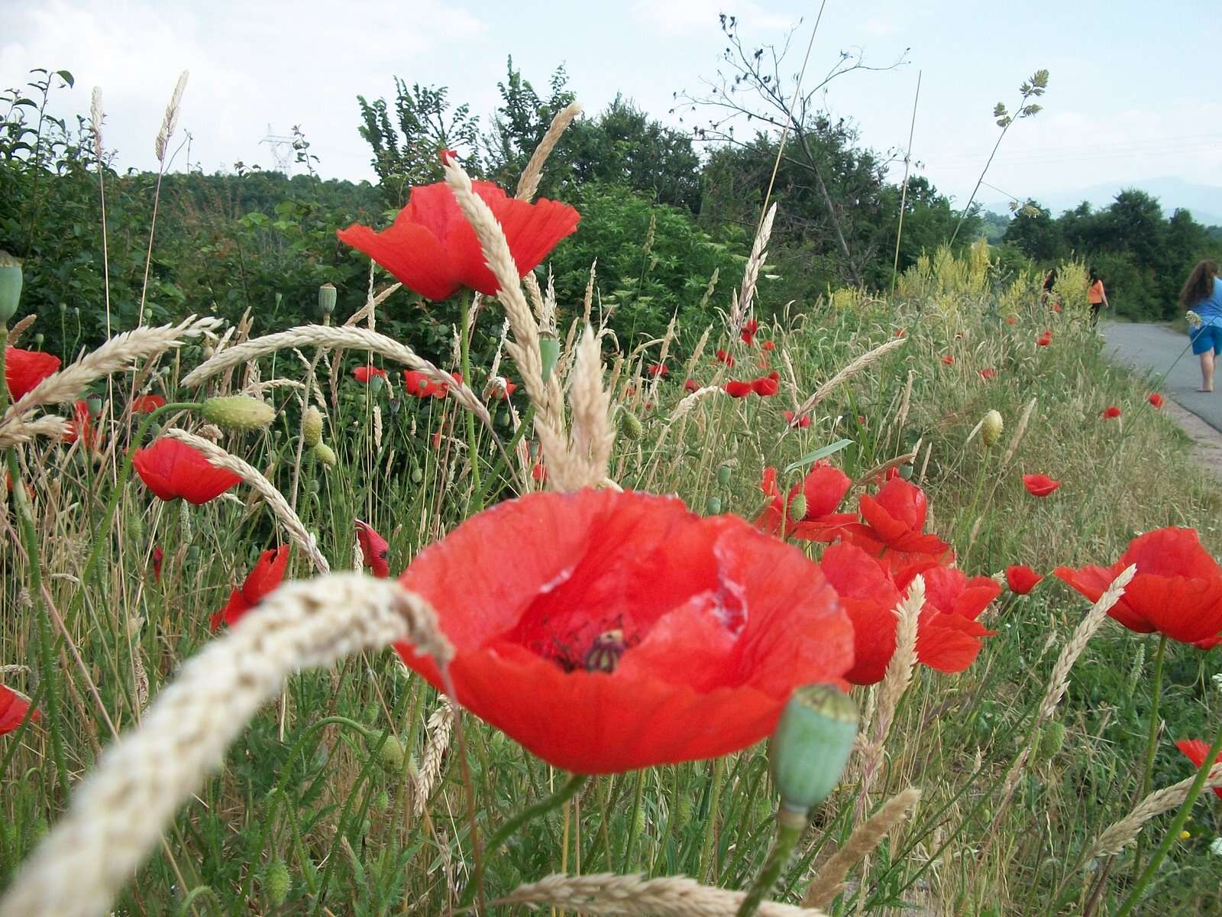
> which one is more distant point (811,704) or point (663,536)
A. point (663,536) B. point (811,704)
A.
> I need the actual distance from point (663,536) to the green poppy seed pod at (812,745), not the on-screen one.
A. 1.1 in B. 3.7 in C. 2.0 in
C.
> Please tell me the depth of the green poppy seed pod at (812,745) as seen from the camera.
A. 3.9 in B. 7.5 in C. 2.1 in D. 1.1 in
B.
